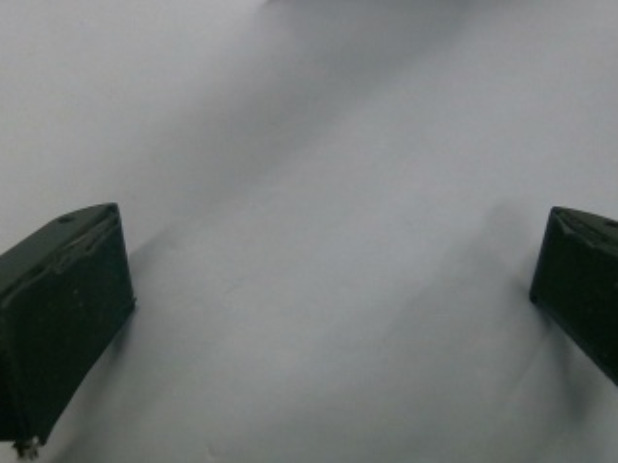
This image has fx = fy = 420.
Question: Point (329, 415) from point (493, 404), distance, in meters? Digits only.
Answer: 0.035

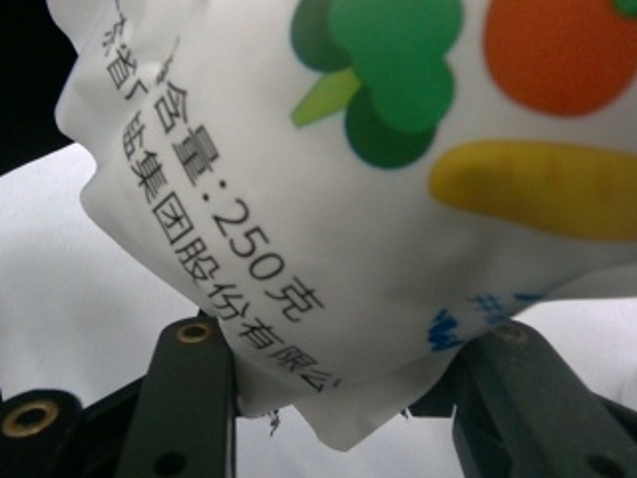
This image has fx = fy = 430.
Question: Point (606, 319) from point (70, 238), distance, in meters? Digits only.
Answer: 0.279

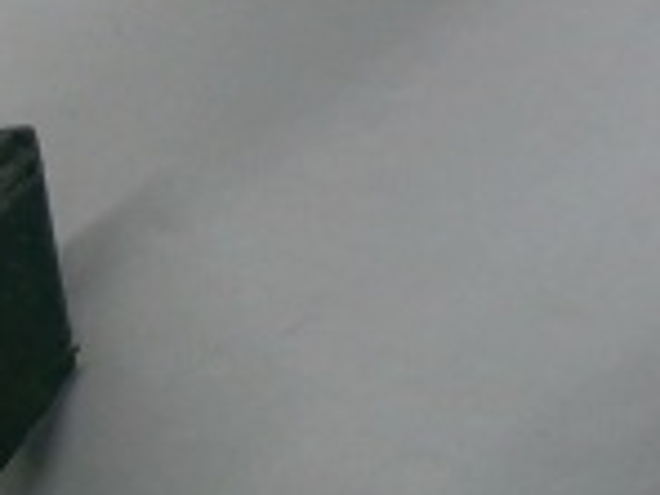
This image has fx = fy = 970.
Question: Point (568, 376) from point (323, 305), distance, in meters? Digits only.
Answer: 0.026

